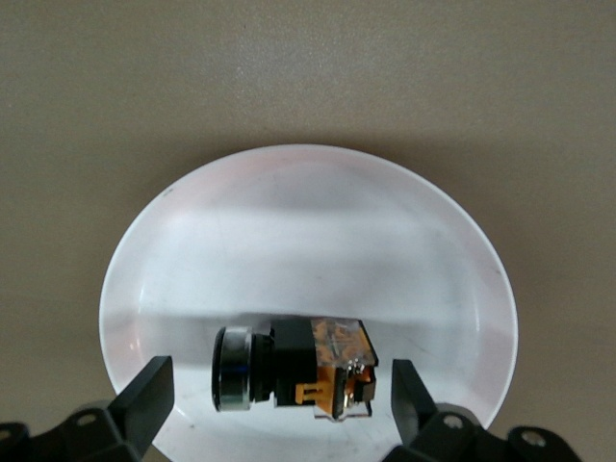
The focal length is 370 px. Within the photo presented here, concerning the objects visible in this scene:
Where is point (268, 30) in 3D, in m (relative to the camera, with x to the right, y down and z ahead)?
(-0.017, -0.082, 0.149)

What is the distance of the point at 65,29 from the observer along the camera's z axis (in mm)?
154

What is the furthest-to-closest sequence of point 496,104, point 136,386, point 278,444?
point 278,444, point 496,104, point 136,386

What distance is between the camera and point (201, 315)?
0.185 m

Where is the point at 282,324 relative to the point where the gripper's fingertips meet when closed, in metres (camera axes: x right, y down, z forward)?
(-0.002, -0.017, 0.008)

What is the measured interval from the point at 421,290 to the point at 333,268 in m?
0.042

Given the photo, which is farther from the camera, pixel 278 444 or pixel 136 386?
pixel 278 444

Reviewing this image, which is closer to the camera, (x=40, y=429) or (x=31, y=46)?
(x=31, y=46)

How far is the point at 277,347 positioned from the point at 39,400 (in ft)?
0.518

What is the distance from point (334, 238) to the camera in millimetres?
170

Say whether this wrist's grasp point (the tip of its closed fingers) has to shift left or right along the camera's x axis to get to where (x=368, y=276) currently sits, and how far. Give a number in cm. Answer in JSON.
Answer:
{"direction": "right", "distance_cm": 3.8}

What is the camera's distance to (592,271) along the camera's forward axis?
0.554 feet

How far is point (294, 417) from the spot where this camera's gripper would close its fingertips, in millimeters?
53

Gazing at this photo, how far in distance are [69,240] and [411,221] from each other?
163mm

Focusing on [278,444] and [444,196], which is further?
[278,444]

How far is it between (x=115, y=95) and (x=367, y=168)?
11.3cm

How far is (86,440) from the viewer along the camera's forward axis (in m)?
0.098

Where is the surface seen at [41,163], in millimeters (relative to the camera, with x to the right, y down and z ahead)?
(-124, -32, 170)

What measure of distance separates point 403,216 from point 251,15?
10.3 centimetres

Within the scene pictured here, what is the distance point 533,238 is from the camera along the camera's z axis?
166 mm

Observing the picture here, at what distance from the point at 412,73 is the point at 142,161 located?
122 millimetres

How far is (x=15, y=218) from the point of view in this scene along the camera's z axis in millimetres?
179

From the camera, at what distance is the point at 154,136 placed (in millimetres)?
164

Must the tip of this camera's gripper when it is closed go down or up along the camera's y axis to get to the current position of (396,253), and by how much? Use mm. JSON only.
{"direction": "up", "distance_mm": 50}

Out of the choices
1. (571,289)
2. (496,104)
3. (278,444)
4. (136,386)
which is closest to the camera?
(136,386)

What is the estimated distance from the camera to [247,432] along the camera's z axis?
0.203 metres

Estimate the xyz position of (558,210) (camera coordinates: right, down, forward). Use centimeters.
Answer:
(10.9, -1.0, 16.2)
